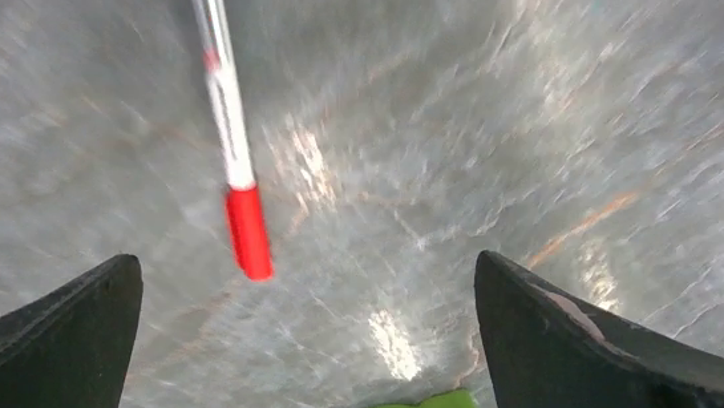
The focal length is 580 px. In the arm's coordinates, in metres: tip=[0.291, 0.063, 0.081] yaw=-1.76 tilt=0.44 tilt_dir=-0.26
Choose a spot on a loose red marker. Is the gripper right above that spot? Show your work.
Loose red marker: pixel (226, 113)
Spot straight below the gripper: (301, 156)
Gap right in the picture ~ -0.027 m
Gap up in the picture ~ 0.018 m
Picture right, in the arm's axes = (cos(yaw), sin(yaw)) = (cos(-1.76), sin(-1.76)) = (-0.188, -0.982)
Picture up, in the arm's axes = (-sin(yaw), cos(yaw)) = (0.982, -0.188)
Move = gap right * picture right + gap up * picture up = -0.027 * (-0.188, -0.982) + 0.018 * (0.982, -0.188) = (0.023, 0.023) m
Target = tip + move = (0.291, 0.063) + (0.023, 0.023) = (0.314, 0.086) m
Length of the move = sqrt(0.023**2 + 0.023**2) = 0.033 m
Lined up (within 0.02 m)? 0.033 >= 0.02, so no
